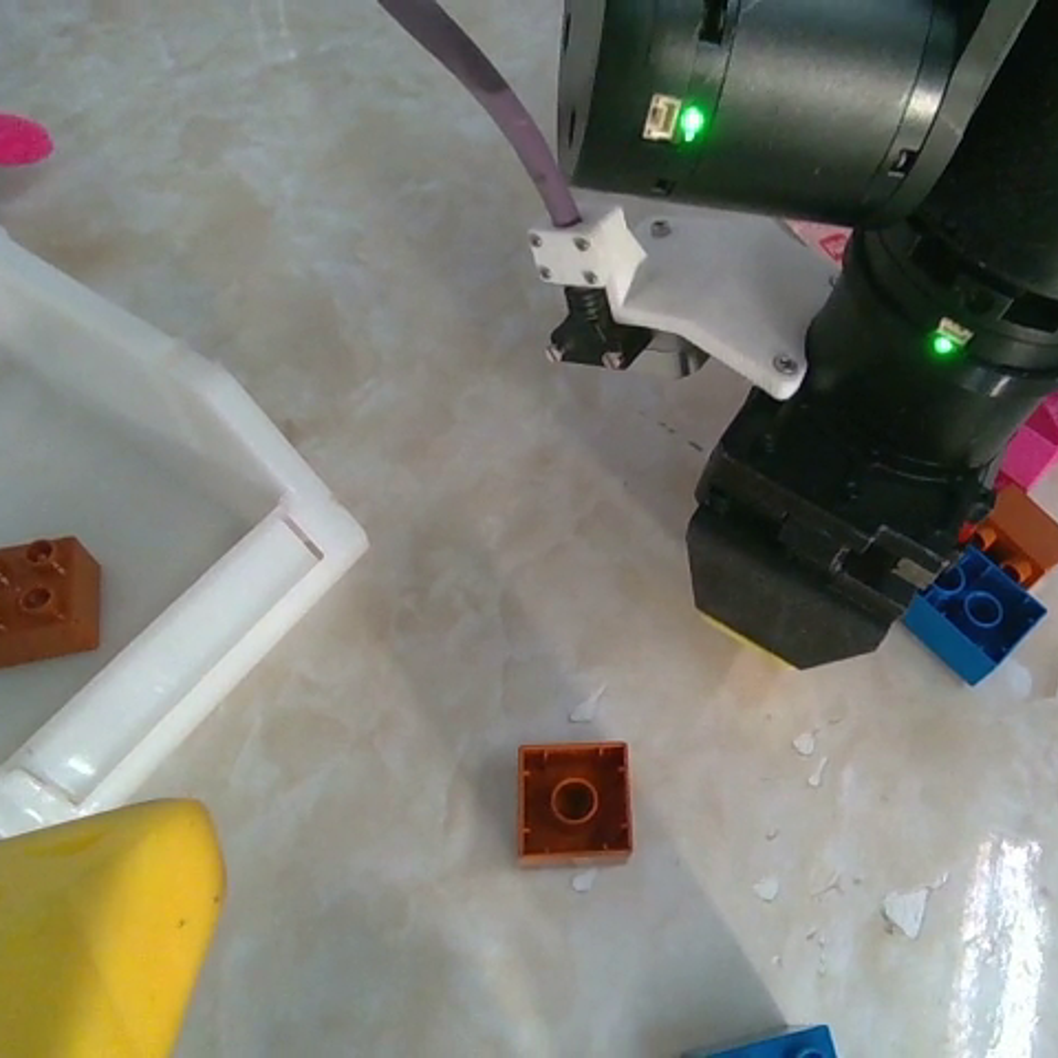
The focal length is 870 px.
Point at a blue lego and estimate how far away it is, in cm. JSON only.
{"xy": [975, 616], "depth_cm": 29.9}
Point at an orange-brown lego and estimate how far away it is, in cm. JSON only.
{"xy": [29, 596], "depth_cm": 25.5}
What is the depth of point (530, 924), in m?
0.248
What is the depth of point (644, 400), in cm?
34.8
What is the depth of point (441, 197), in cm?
39.6
